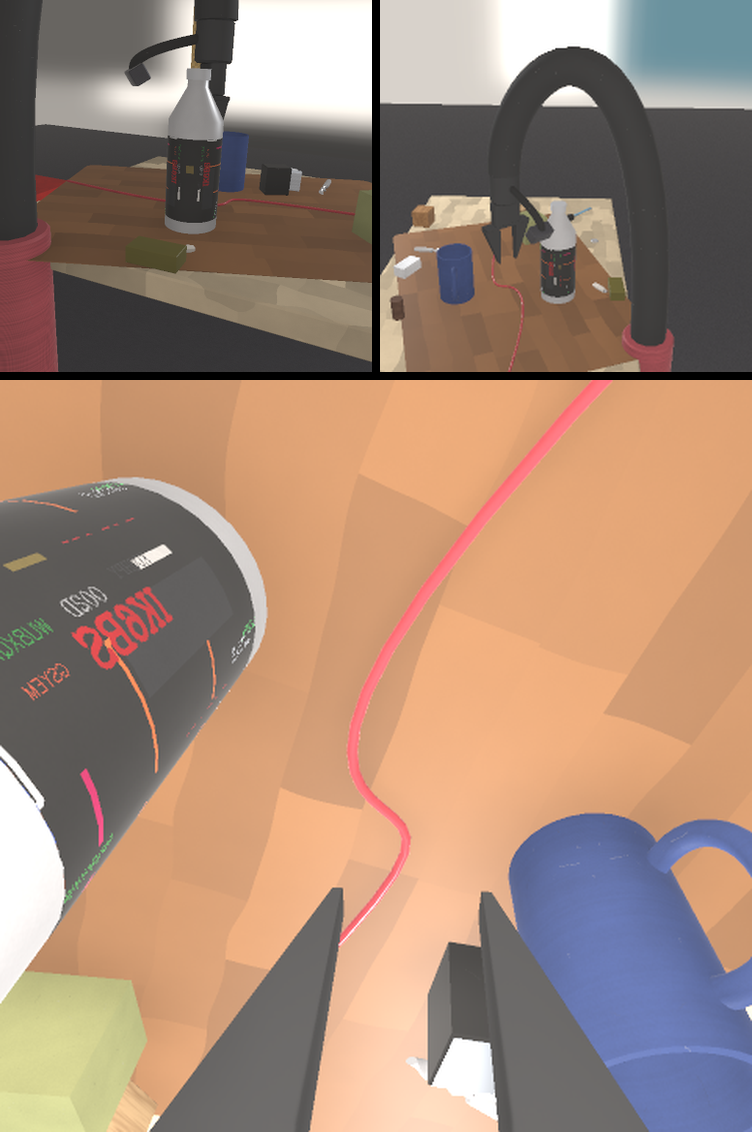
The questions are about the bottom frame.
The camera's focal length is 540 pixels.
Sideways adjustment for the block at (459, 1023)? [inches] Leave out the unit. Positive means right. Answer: 0.8
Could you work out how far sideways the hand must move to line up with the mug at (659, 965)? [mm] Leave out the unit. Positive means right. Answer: 75
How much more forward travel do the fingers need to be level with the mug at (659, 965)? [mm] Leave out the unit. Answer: 10
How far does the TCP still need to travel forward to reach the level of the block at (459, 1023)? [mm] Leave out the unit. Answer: 41
